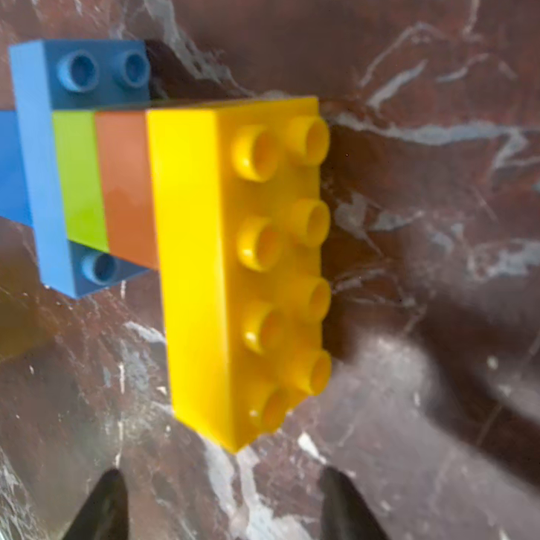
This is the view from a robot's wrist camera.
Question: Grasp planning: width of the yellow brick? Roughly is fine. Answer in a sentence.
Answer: A grasp on the yellow brick requires a jaw opening of about 3 cm.

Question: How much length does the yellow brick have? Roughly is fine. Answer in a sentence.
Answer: From one end to the other, the yellow brick is roughly 6 cm.

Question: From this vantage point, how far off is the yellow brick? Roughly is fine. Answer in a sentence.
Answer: The camera's distance to the yellow brick comes out to 9 cm.

